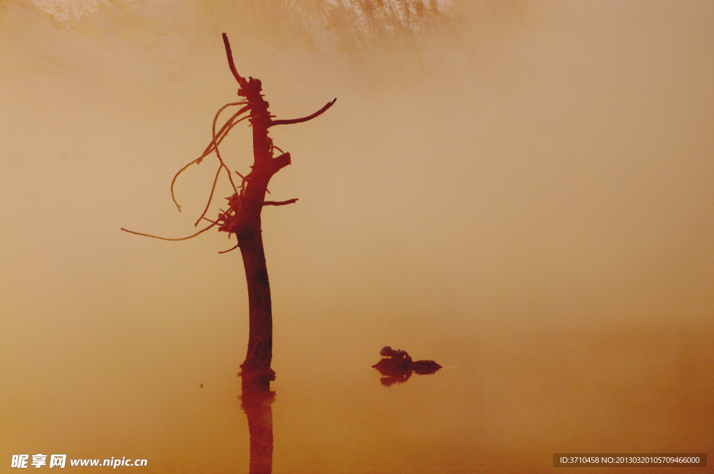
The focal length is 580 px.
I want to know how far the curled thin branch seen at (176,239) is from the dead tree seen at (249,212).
1.7 feet
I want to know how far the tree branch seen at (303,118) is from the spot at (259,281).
Roughly 3.7 feet.
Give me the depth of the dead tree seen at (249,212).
About 12.7 feet from the camera.
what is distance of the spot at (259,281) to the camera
It's 12.9 feet away.
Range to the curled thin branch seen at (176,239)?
11.7 feet or so.
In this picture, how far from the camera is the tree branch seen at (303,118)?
That's 12.5 feet.
